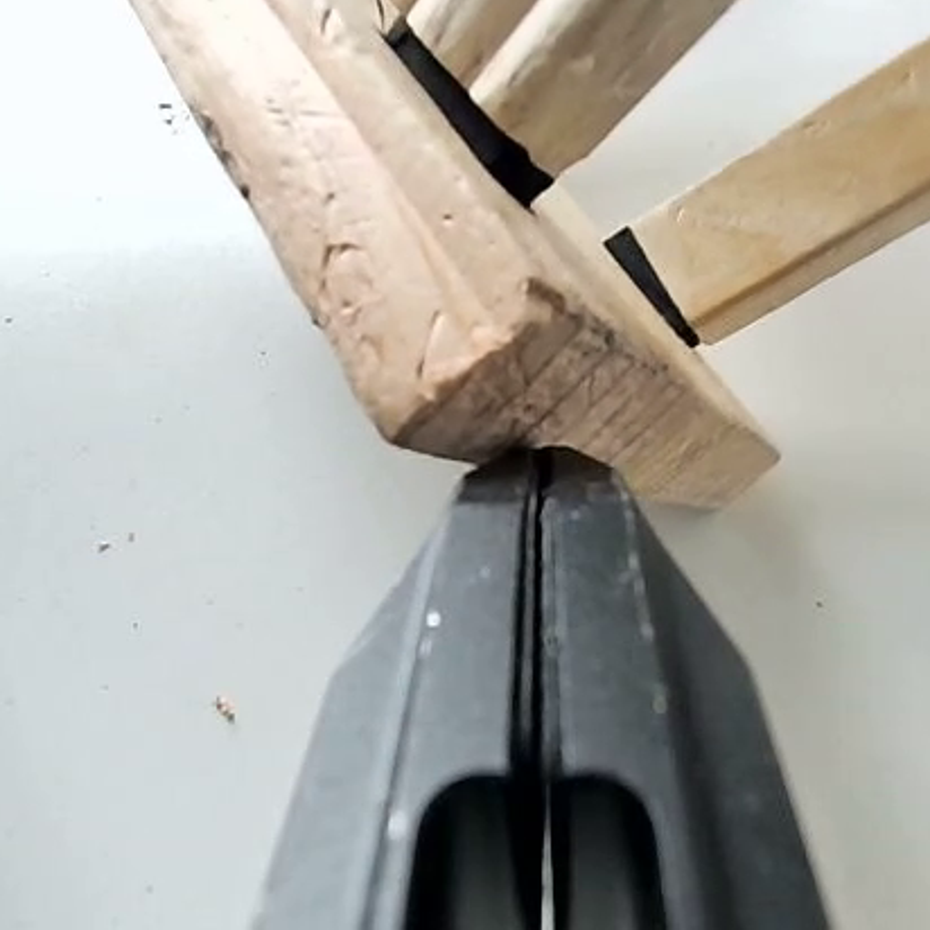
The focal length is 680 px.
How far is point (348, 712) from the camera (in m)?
0.062
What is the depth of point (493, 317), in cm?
7.3
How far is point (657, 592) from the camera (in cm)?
6.5
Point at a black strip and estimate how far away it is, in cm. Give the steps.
Location: (630, 253)
Edge pixels: (614, 233), (684, 342)
Size in the image = √((684 − 614)² + (342 − 233)²) = 130 px
Physical size ≈ 2.9 cm
Distance from the camera = focal length × physical size / size in the image = 680 × 2.9 / 130 = 15.2 cm
